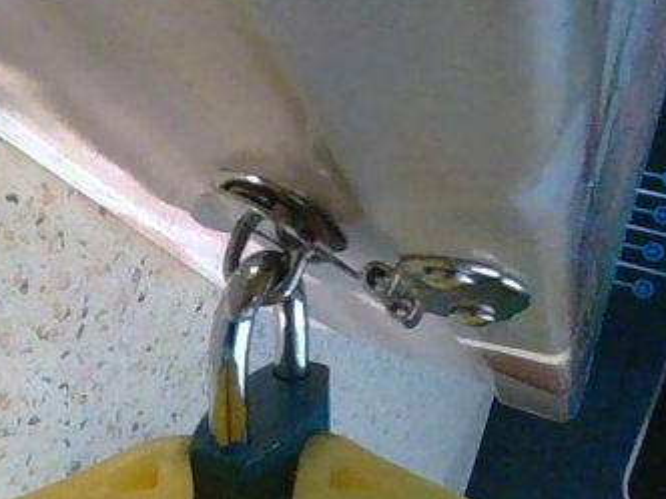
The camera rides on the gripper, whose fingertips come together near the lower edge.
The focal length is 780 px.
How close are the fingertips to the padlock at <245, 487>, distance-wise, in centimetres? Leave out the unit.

1.1

